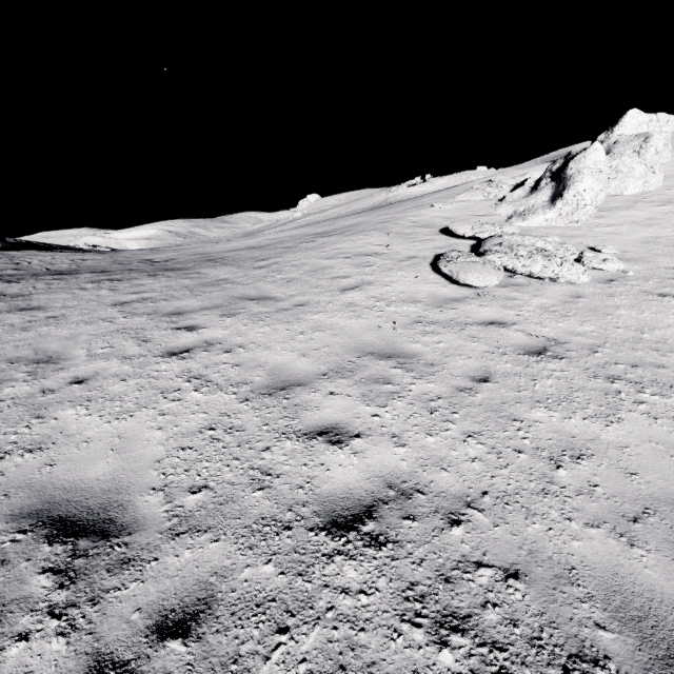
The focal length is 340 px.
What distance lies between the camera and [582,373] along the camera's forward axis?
15.6ft

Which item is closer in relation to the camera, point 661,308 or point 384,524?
point 384,524

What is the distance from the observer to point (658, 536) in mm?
2656

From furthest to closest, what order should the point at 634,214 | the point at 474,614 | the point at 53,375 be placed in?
the point at 634,214 → the point at 53,375 → the point at 474,614

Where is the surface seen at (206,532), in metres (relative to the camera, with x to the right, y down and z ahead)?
(-1.09, 1.63, 2.82)

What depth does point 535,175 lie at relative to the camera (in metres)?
16.1

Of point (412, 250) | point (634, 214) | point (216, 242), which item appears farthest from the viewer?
point (216, 242)

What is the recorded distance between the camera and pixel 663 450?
11.3ft

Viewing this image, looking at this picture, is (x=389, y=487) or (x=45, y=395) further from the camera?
(x=45, y=395)

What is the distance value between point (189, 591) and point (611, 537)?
324 centimetres

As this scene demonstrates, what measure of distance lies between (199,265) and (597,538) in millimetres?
13503

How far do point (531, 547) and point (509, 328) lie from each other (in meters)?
4.24

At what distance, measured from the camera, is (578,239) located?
1055 cm

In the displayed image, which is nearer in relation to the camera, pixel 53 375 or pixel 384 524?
pixel 384 524

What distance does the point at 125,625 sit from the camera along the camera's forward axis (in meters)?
2.22

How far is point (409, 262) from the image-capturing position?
9.41 meters

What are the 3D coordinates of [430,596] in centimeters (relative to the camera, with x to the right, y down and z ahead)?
(64, 178, 232)

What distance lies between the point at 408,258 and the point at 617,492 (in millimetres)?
7660

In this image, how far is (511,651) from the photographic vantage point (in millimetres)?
2027

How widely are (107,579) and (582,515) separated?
3798 millimetres

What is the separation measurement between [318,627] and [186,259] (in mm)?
15452

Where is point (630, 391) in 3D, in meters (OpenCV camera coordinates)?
(3.78, 0.70, 4.35)

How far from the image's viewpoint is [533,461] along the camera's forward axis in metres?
3.38
